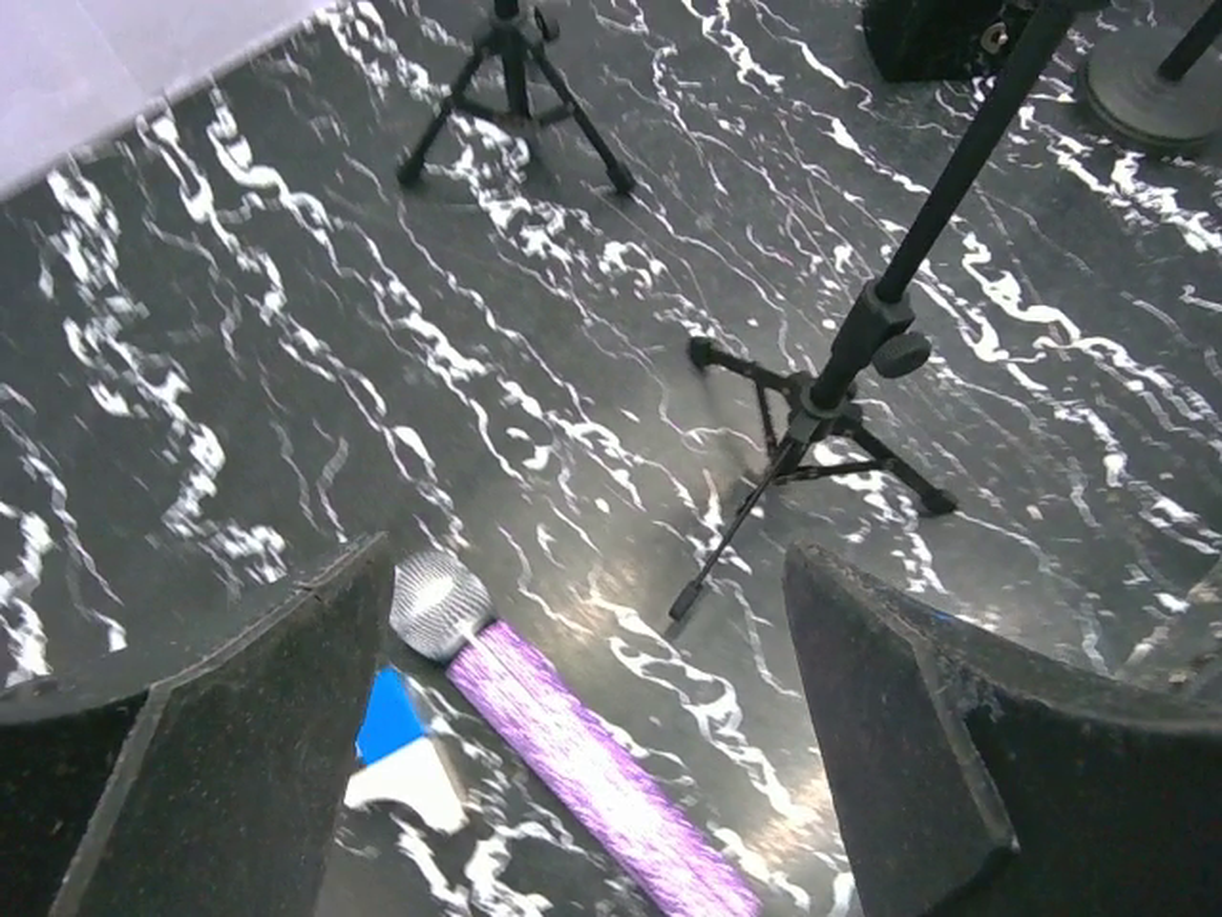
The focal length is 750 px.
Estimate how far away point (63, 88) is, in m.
0.503
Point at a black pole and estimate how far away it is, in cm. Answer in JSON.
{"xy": [974, 144], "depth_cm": 22.4}
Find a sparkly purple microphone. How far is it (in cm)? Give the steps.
Pixel: (443, 619)
Edges: (541, 775), (598, 721)
Size in pixels = √((598 − 541)² + (775 − 721)²) = 79 px
Actual size ≈ 3.7 cm
Distance from the camera = focal length × actual size / size in pixels = 750 × 3.7 / 79 = 35.1 cm
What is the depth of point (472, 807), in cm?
38.6
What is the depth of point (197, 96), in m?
0.548
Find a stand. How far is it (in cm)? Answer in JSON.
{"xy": [516, 37], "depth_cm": 44.2}
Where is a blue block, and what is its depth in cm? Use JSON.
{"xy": [392, 726], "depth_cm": 36.8}
